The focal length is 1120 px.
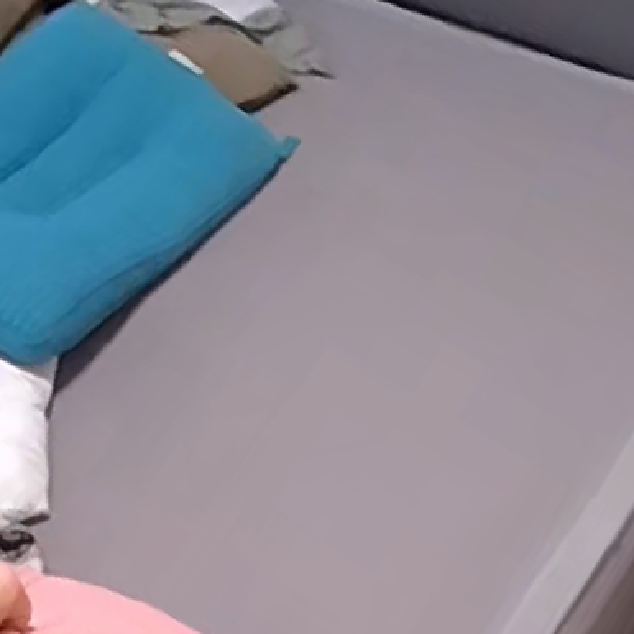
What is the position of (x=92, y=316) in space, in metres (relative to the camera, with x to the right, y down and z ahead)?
(-0.302, -0.001, 1.484)

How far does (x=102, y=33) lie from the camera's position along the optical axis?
5.851 feet

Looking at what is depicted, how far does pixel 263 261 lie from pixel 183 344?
0.734ft

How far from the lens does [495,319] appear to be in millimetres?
1736

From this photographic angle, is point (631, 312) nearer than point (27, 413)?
No

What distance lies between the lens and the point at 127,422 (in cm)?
144.1

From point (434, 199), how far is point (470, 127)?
0.549ft

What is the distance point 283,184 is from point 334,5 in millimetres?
459

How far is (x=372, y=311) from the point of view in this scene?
1.730 m

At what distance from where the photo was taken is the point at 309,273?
1.758m

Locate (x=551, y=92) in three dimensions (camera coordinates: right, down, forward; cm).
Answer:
(39.6, -37.8, 200.5)

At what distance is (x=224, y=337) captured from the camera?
5.321 feet

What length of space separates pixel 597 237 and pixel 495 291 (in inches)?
7.52

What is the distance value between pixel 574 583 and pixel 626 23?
157.8cm

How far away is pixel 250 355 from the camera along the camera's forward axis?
1.609 metres

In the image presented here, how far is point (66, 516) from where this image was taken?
1290mm

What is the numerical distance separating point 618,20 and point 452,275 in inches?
38.13

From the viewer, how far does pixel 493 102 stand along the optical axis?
2.016 metres

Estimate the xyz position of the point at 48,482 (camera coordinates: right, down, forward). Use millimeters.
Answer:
(-317, 194, 1282)
